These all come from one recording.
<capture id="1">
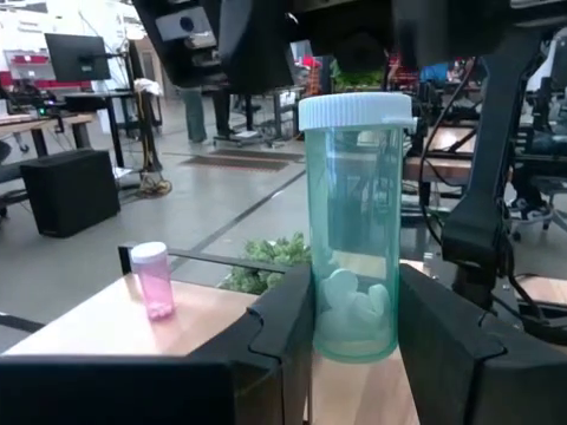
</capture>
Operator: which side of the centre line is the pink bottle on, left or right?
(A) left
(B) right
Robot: (A) left
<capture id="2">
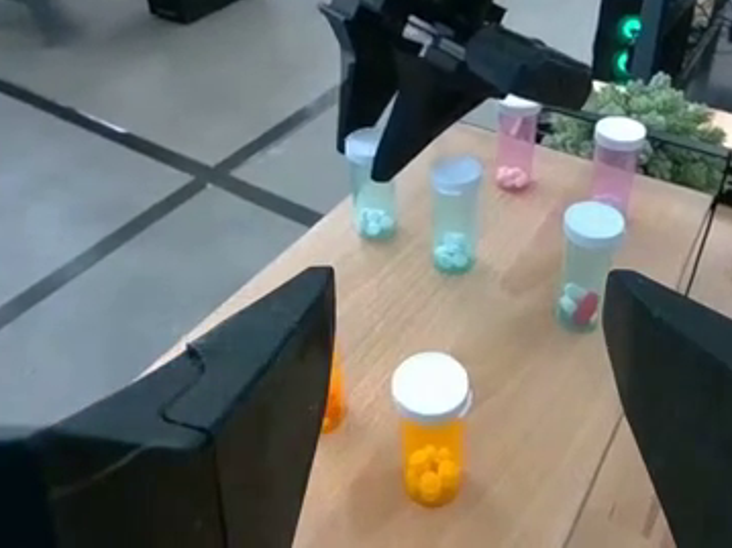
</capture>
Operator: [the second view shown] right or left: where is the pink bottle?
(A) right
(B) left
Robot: (A) right
